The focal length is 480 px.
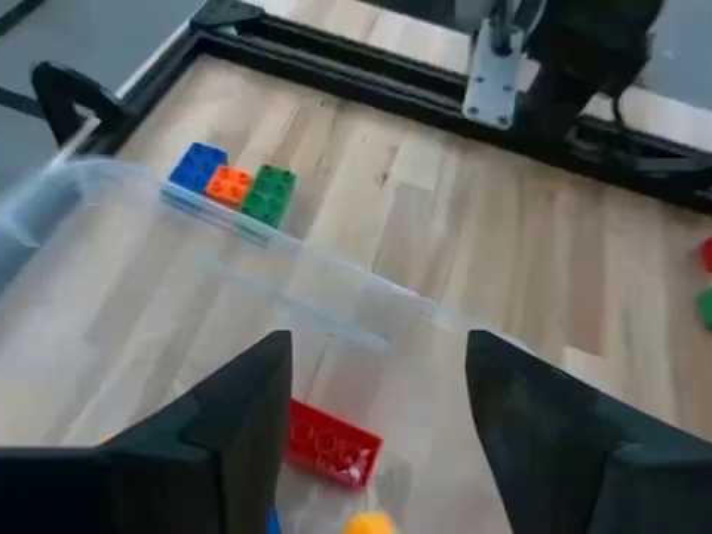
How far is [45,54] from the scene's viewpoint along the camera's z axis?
173.7cm

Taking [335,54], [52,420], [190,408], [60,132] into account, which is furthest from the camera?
[335,54]

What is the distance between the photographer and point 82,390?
0.304 meters

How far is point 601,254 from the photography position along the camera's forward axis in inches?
17.54

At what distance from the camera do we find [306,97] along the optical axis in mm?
496

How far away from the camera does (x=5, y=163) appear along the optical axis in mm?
1439

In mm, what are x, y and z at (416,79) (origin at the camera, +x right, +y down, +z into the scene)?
(64, -202, 519)

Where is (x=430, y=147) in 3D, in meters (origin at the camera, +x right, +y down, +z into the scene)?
(0.075, -0.119, 0.485)

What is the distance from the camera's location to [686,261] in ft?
1.499

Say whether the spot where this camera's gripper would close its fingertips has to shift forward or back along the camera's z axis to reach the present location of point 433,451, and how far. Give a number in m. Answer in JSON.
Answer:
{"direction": "forward", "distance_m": 0.213}

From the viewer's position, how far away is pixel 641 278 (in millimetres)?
437

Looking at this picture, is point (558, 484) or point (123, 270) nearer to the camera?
point (558, 484)

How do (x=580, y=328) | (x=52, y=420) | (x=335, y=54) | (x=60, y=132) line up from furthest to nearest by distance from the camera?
(x=335, y=54), (x=60, y=132), (x=580, y=328), (x=52, y=420)

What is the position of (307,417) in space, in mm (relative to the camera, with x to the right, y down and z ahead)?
(-30, 93, 296)

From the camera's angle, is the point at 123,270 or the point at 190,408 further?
the point at 123,270

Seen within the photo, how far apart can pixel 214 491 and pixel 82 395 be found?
301 mm

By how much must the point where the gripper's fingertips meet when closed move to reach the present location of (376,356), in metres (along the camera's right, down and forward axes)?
(0.008, 0.046, 0.242)

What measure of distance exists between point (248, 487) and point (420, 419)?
28.0 cm

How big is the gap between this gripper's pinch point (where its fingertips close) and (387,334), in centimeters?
25.6

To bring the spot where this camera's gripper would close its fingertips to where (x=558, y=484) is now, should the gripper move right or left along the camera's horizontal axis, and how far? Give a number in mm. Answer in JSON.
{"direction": "right", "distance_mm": 23}

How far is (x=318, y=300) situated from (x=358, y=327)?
1.46 inches

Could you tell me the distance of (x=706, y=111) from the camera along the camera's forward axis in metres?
0.581

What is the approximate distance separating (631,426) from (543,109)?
1.494 feet

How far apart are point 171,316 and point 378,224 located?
0.186m

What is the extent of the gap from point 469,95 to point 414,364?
29.7 cm

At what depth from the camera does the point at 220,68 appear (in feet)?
1.637
